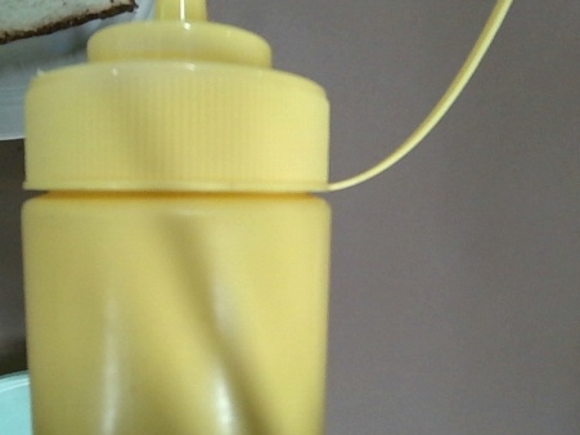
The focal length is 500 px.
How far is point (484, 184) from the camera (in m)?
0.34
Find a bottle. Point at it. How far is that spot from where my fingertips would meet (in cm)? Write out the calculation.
Where the fingertips would meet: pixel (196, 429), depth ≈ 16.4 cm
Bottle: pixel (176, 233), depth ≈ 7.9 cm
Forward = object depth − fingertip depth = 7.9 − 16.4 = -8.5 cm
Right of the fingertips ≈ 0.2 cm
Down from the fingertips ≈ -6.2 cm
Distance = √(forward² + right² + down²) = √((-8.5)² + 0.2² + (-6.2)²) = 10.5 cm
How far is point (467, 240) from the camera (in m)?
0.35
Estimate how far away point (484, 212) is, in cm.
34.5
